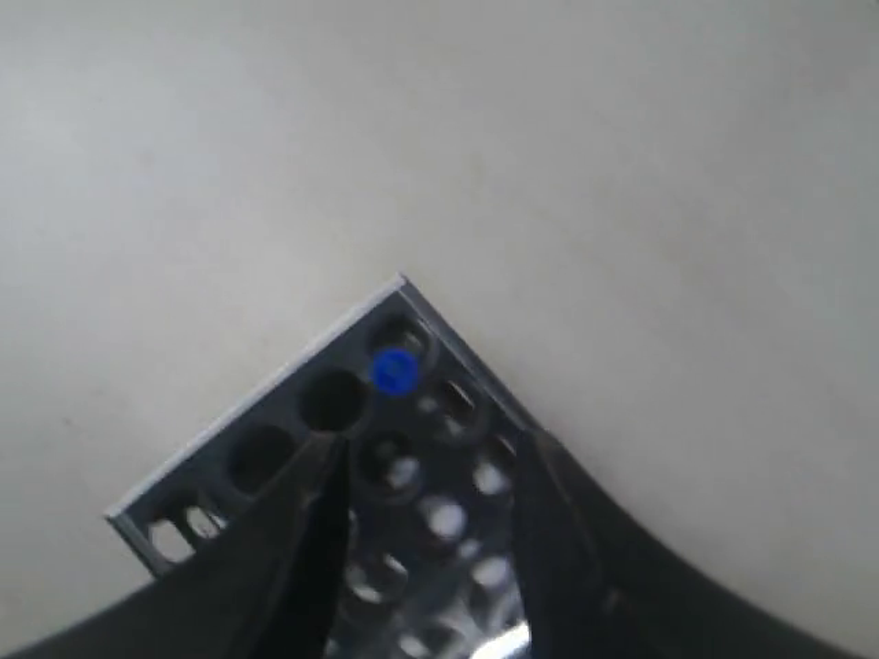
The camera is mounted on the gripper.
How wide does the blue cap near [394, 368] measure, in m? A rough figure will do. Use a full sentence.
To fit around the blue cap near [394, 368], the fingers should spread 0.01 m.
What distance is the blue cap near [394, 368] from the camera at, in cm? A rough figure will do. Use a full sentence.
The distance between the lens and the blue cap near [394, 368] is 17 cm.
